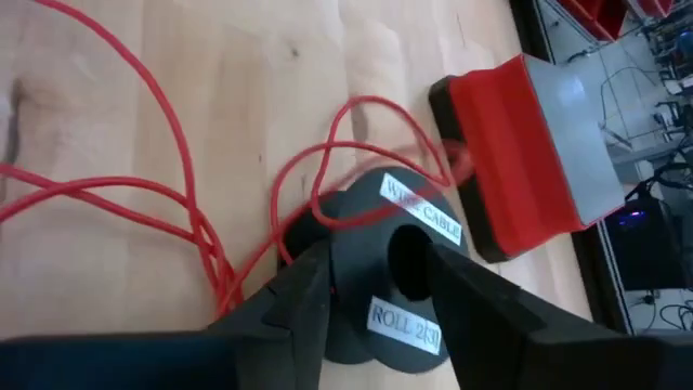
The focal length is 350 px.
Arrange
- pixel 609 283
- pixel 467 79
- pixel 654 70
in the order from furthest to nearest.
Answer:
pixel 654 70
pixel 609 283
pixel 467 79

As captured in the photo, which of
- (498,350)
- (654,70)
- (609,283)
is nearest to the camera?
(498,350)

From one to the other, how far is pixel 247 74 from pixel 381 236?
0.08 meters

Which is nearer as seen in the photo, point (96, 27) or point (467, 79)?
point (96, 27)

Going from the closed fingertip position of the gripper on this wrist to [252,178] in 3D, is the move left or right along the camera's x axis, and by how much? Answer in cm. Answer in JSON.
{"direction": "left", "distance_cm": 4.5}

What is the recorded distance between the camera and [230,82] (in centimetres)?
13.0

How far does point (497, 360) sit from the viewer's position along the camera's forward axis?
0.215 feet

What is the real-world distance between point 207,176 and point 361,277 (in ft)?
0.20

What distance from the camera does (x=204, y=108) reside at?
4.78 inches

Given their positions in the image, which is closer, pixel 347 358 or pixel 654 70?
pixel 347 358

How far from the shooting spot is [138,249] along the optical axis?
0.10 meters

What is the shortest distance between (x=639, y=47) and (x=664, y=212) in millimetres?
3876

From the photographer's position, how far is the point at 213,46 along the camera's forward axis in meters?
0.13

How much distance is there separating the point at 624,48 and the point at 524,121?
17.647 ft

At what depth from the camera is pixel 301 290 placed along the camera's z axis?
0.07 m

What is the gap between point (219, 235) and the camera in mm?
113

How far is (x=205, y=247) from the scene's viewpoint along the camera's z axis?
0.339ft

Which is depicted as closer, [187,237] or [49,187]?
[49,187]

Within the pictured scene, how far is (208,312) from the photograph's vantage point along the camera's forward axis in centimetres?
10.5

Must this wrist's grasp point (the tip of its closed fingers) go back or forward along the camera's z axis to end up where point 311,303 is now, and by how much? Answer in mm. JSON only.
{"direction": "back", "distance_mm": 37}

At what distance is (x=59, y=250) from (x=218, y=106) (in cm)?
6.5

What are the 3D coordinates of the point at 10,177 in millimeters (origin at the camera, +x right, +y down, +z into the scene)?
(-84, -5, 86)

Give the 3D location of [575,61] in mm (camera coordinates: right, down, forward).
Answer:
(2028, -1209, 3097)

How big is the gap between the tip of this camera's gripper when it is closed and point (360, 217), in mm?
14

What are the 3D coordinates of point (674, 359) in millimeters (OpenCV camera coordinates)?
(33, 17, 36)

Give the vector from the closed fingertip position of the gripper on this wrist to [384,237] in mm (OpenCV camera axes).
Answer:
(1, -5, 4)

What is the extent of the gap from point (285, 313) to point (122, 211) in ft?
0.20
